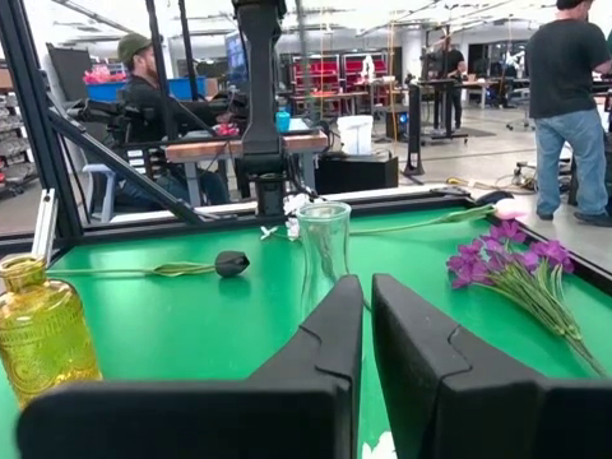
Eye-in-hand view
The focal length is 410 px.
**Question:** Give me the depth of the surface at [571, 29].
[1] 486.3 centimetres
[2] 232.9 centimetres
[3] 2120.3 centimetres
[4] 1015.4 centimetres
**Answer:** 2

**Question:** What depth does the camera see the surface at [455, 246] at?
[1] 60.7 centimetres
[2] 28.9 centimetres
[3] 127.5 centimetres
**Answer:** 1

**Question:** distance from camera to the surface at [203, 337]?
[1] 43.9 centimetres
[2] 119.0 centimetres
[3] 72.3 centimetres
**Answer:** 1

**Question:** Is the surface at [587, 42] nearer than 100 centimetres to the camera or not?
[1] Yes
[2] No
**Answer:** 2

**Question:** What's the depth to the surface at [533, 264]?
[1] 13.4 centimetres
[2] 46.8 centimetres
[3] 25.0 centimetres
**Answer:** 2

